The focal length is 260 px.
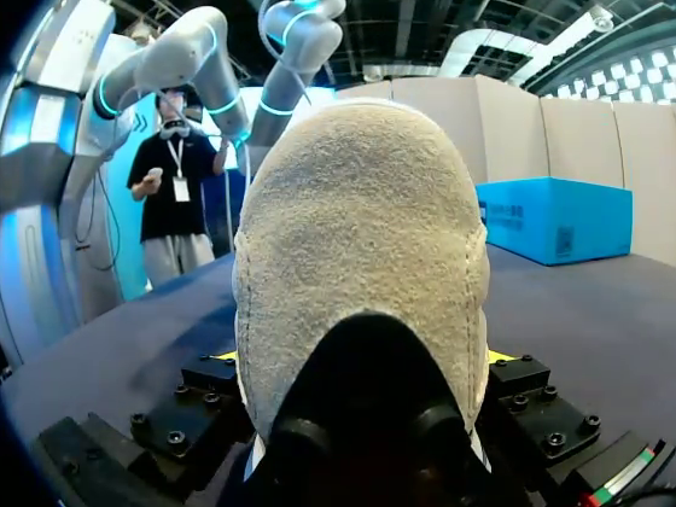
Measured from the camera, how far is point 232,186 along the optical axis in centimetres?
179.0

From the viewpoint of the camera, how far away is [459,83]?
57.57 inches

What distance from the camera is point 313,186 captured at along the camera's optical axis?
0.203ft

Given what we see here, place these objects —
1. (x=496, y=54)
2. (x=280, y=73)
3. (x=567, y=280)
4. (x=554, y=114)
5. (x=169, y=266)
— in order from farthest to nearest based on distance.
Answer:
(x=496, y=54), (x=554, y=114), (x=169, y=266), (x=280, y=73), (x=567, y=280)

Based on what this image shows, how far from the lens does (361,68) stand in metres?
5.289

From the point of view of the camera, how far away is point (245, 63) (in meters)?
4.880

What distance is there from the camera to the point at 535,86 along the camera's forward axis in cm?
395.6

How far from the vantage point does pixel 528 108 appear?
1.443 metres

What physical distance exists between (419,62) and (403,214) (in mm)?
7090

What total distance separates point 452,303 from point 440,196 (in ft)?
0.090

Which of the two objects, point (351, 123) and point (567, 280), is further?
point (567, 280)

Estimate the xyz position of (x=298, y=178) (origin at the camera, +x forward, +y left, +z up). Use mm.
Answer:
(63, 10, 19)

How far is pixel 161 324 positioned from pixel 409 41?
6.854 m

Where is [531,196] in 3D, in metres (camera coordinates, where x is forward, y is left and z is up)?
(0.328, -0.322, 0.098)

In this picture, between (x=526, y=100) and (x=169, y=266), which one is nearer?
(x=169, y=266)

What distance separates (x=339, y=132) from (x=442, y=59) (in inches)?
272.02

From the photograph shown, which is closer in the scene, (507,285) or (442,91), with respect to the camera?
(507,285)

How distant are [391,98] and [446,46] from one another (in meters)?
4.792

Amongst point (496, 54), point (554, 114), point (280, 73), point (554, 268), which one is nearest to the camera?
point (554, 268)

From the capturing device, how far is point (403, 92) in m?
1.654

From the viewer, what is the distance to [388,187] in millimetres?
60

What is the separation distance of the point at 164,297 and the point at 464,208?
38.9 centimetres

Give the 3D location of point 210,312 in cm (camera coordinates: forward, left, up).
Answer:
(25.8, 14.6, -6.6)
